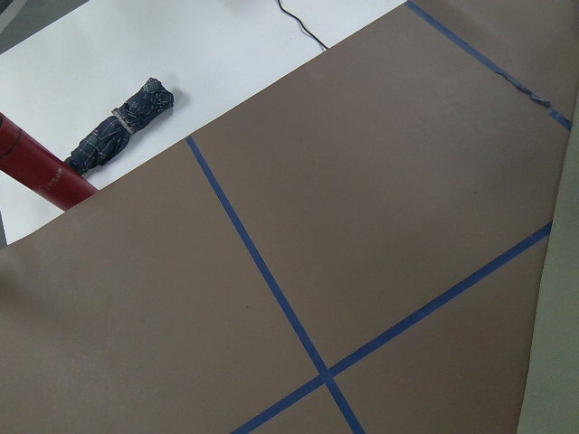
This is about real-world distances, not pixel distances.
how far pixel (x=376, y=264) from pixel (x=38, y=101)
83.5 cm.
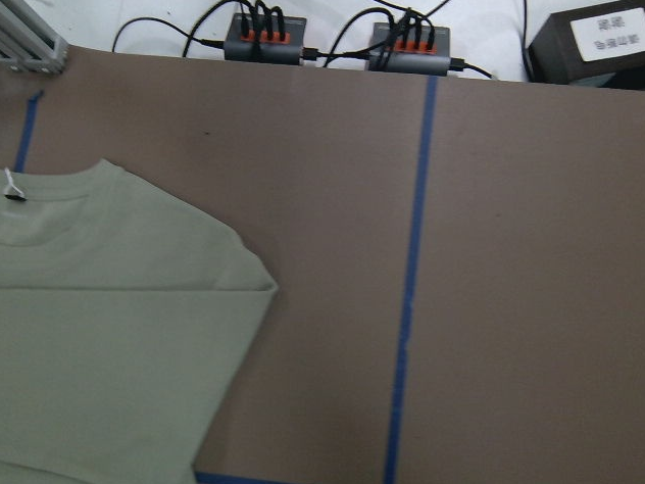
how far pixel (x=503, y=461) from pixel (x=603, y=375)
11.8 cm.
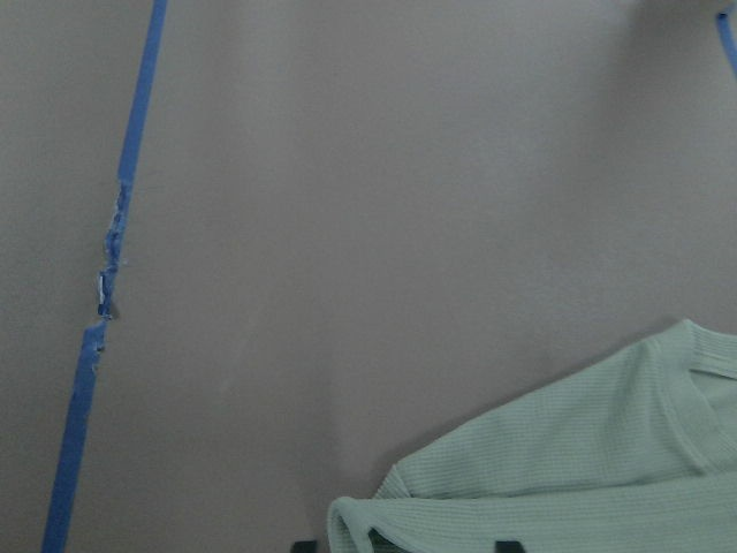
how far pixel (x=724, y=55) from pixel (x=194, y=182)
36.9 cm.
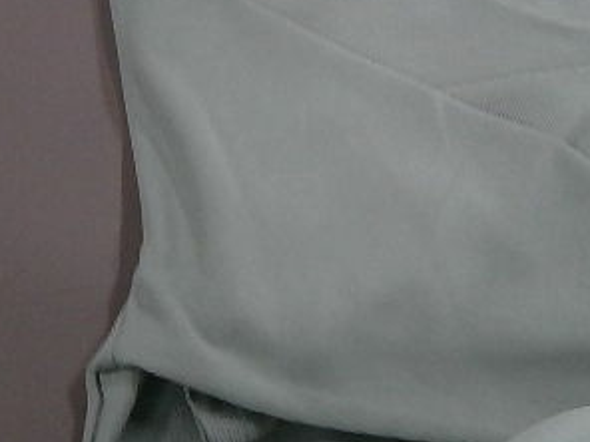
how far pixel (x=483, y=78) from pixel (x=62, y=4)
20.6 cm.
